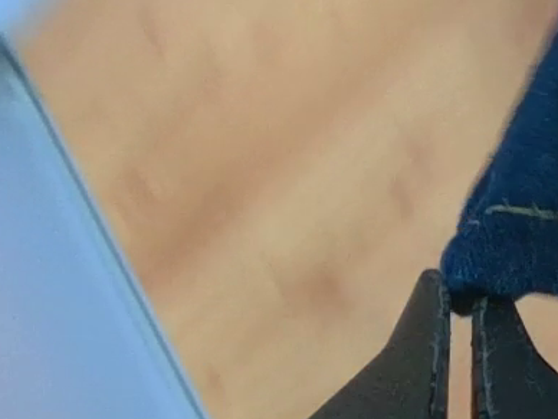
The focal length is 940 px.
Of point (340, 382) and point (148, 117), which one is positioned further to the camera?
point (148, 117)

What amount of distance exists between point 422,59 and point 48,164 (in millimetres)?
305

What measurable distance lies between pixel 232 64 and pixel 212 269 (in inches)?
4.89

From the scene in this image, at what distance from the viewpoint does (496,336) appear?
0.373 ft

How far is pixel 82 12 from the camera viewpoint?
0.66 metres

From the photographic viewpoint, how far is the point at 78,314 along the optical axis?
63.1cm

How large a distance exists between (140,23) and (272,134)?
133 millimetres

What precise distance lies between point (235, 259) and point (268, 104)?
0.308ft

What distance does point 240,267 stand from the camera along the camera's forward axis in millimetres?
567

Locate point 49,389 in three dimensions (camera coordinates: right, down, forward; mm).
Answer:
(-129, 104, 582)

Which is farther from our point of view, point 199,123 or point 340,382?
point 199,123

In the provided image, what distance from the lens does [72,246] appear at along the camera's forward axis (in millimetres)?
664

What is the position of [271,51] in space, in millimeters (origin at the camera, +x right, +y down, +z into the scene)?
(-3, -93, 559)

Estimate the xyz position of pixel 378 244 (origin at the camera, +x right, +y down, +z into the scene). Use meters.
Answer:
(0.055, 0.019, 0.508)

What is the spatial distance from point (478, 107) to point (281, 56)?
13.4 centimetres

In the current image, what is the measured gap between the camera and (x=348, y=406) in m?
0.09

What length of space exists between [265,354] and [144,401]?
0.10 metres

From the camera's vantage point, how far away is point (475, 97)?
1.555 feet

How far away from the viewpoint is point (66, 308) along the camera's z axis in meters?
0.63

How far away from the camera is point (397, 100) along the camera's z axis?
504 millimetres
